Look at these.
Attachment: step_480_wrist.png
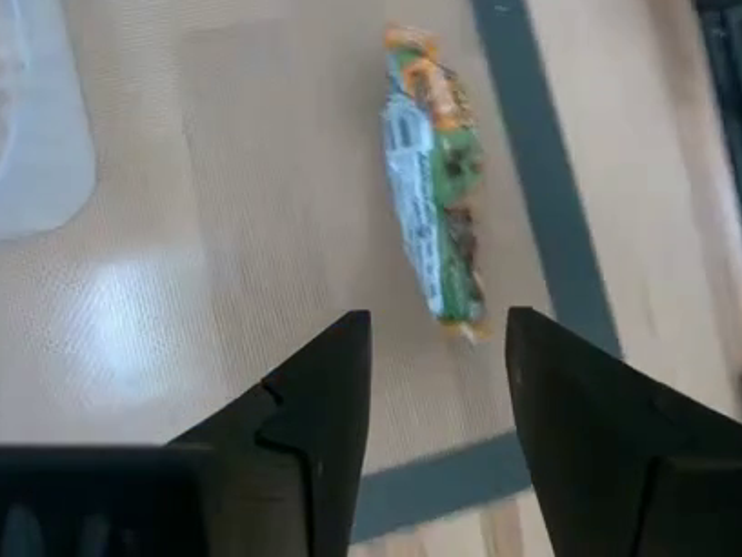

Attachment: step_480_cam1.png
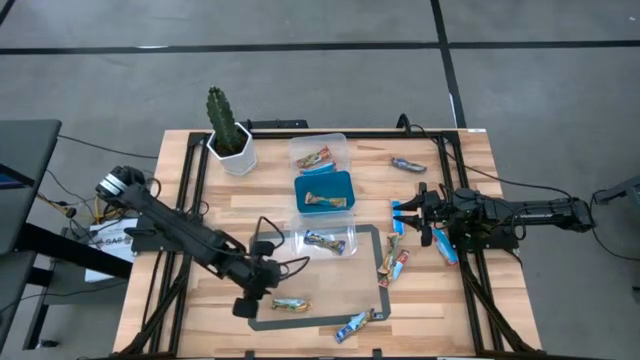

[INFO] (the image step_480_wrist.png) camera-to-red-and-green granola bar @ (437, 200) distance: 233 mm
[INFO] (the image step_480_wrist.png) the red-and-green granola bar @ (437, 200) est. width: 36 mm
